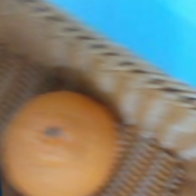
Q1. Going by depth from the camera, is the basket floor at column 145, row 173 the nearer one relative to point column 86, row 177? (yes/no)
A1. no

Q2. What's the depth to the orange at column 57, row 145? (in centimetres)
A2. 25.6 cm

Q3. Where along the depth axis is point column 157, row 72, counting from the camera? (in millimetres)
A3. 233 mm

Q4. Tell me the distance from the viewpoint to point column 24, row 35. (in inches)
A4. 11.4 in

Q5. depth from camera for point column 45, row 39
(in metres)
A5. 0.276 m

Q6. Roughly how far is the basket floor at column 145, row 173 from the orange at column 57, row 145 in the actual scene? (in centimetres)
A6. 9.9 cm

